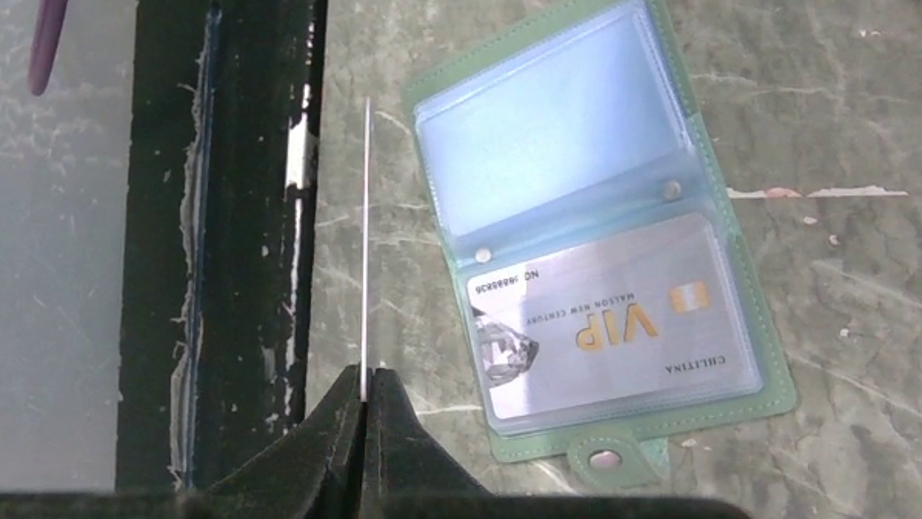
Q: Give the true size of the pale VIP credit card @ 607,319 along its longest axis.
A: My estimate is 9.1 centimeters.
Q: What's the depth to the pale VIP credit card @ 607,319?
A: I'd say 23.6 centimeters.
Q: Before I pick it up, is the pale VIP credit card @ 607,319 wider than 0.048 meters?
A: Yes
